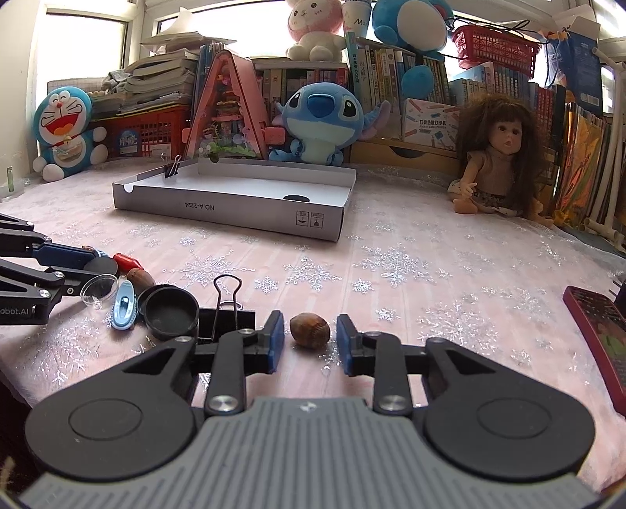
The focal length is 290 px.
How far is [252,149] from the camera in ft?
1.689

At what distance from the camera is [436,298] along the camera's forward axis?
209 mm

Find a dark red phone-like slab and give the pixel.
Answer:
(599, 328)

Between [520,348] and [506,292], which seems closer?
[520,348]

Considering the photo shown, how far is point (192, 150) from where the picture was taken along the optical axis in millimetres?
525

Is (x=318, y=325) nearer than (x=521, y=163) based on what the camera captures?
Yes

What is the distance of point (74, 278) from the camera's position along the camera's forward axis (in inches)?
5.91

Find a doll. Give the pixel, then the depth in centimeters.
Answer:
[496, 156], 42.8 centimeters

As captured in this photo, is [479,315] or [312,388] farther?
[479,315]

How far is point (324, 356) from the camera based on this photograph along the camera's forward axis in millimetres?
153

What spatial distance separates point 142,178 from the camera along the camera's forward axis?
0.372 m

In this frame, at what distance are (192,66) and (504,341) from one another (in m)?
0.753

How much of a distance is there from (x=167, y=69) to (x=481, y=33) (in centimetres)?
73.2

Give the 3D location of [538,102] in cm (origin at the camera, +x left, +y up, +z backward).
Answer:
(-53.7, 34.2, -45.8)

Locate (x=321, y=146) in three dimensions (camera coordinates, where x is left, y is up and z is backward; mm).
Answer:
(-20, 178, -485)

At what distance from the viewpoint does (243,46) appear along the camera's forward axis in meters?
0.693

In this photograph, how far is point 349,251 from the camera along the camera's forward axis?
26.9cm

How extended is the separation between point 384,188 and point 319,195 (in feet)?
0.464

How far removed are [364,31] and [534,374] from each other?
71.9cm
